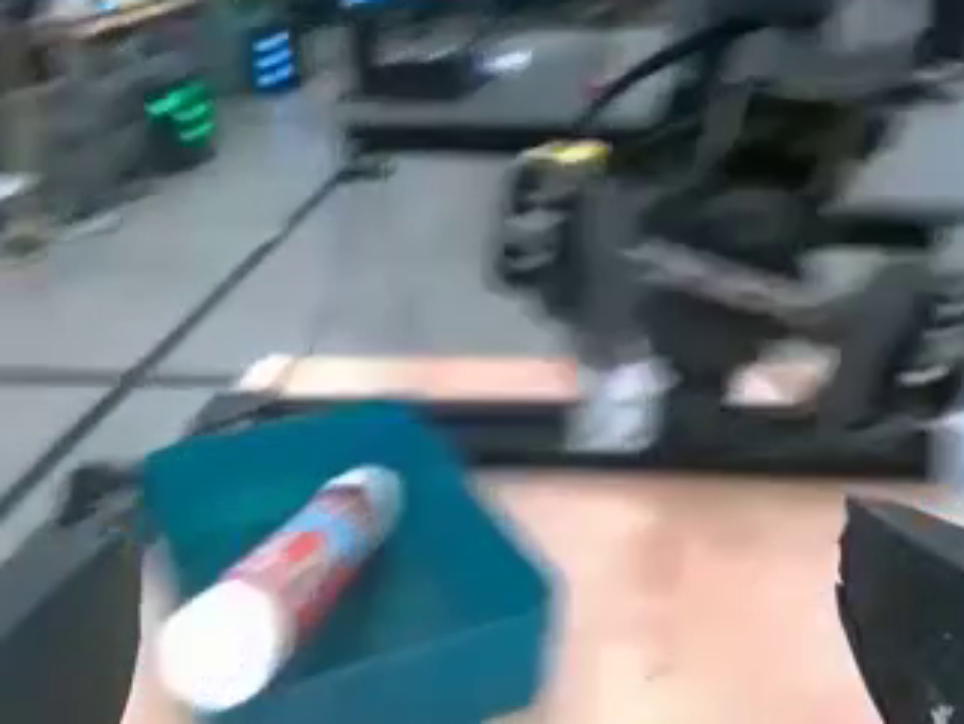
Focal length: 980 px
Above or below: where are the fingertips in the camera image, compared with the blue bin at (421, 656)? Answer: above
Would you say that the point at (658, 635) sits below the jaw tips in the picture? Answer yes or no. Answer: yes
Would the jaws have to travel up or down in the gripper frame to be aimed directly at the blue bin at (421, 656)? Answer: down
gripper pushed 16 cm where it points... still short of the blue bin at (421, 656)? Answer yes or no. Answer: yes
